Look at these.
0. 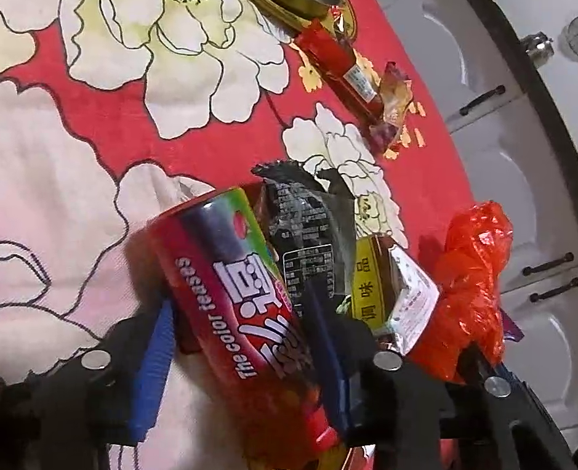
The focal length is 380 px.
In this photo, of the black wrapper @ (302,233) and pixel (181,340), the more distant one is the black wrapper @ (302,233).
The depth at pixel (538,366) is 71.8 centimeters.
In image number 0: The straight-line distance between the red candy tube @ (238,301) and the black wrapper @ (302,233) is 4.7 centimeters.
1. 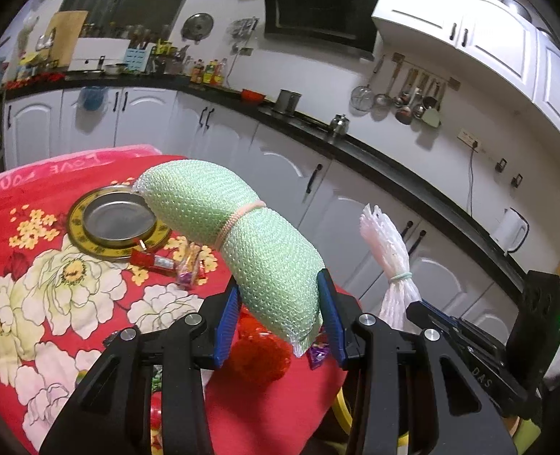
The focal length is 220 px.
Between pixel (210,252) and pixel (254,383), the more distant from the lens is pixel (210,252).
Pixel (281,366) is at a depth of 21.2 centimeters.
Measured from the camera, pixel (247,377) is 19.7 centimeters away.
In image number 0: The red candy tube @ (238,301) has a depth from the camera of 10.0 centimeters.
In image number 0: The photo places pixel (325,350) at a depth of 9.1 centimeters.
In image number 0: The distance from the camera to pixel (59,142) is 9.5 centimeters.
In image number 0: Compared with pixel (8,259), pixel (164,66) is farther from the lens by 5.2 centimeters.
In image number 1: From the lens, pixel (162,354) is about 6.0 centimeters away.
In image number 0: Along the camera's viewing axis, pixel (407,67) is 38.4 centimeters out.
